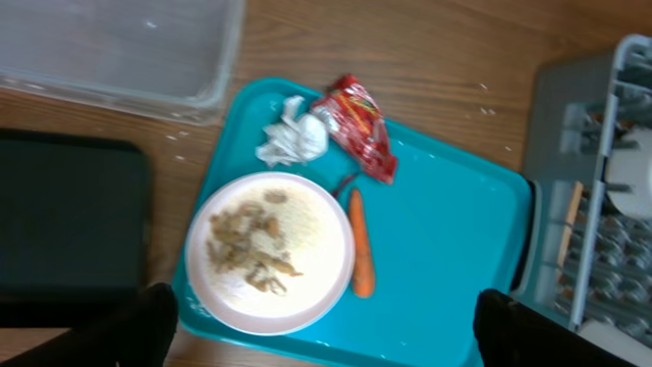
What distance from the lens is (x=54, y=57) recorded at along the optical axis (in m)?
0.337

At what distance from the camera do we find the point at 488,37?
0.439 metres

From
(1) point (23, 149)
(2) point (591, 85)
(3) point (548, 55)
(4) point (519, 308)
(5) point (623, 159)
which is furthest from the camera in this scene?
(3) point (548, 55)

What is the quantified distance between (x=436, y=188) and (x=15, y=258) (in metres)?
0.477

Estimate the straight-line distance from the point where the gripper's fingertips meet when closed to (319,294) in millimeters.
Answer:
318

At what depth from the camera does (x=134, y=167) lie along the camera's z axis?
14.01 inches

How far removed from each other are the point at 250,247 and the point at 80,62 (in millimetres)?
263

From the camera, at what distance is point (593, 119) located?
377mm

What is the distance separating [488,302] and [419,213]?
34.3 cm

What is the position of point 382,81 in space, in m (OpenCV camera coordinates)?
(0.069, -0.129, 0.411)

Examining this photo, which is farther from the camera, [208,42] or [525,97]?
[525,97]

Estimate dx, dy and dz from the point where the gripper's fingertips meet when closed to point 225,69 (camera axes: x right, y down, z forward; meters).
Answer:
(-0.083, -0.129, 0.178)

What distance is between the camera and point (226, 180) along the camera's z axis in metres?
0.376

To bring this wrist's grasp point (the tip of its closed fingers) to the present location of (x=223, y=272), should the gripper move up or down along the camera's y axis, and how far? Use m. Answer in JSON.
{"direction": "down", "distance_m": 0.066}

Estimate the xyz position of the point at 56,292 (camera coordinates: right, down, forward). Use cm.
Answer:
(-28.7, 11.4, 34.6)

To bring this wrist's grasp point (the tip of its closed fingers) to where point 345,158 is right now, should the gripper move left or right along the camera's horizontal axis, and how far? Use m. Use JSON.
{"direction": "right", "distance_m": 0.024}

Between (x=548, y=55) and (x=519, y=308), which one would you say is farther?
(x=548, y=55)

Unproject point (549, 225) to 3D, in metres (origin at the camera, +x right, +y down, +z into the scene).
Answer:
(0.279, 0.052, 0.411)

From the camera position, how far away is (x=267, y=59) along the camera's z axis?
0.382 meters

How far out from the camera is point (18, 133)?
331mm

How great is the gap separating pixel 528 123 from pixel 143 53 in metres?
0.492

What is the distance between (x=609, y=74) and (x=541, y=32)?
129mm

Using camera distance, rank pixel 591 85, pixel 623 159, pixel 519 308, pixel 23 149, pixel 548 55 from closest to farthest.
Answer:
pixel 519 308 → pixel 23 149 → pixel 591 85 → pixel 623 159 → pixel 548 55

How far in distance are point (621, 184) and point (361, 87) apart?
357 mm

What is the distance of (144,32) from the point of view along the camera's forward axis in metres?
0.352

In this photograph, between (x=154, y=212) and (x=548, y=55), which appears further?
(x=548, y=55)

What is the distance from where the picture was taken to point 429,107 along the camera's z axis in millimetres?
426
